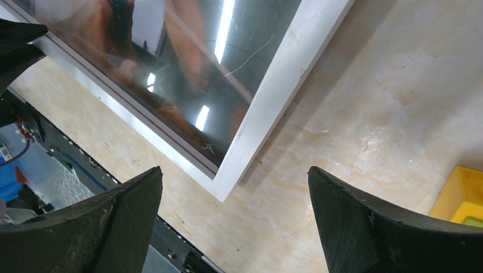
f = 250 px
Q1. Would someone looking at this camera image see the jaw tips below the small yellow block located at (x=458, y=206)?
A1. no

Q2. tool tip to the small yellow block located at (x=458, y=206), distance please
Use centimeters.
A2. around 11.9 cm

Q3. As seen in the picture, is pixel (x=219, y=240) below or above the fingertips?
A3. below

